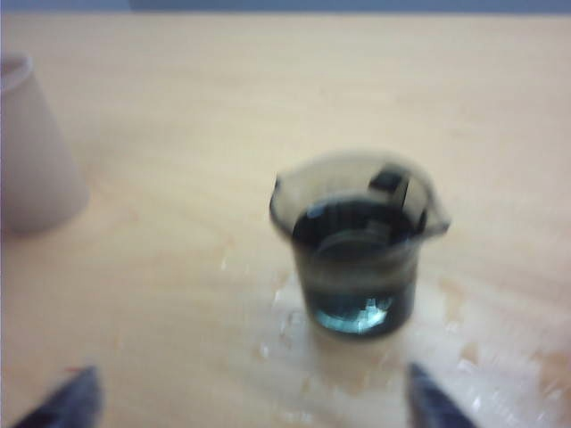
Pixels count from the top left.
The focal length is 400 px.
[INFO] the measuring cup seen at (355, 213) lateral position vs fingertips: 0.03 meters right
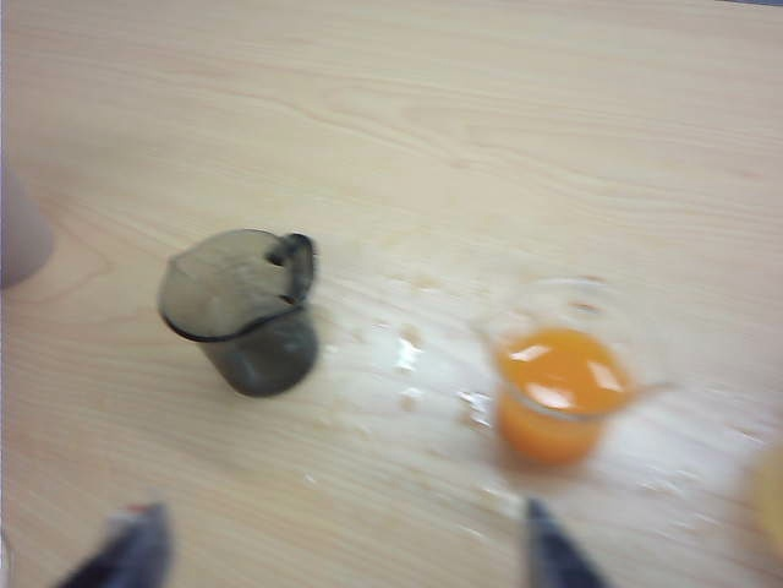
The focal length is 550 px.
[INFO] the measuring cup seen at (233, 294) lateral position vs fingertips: 0.07 meters left
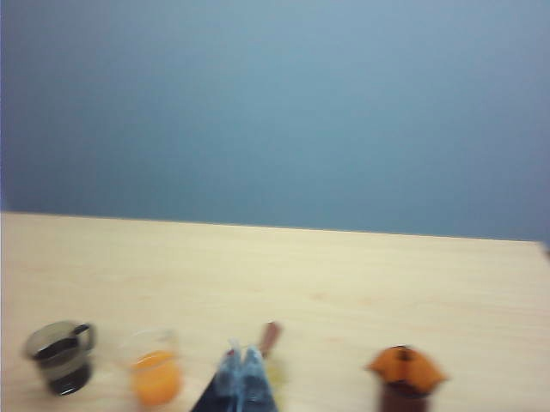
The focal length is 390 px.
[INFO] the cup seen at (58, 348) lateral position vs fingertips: 0.25 meters left
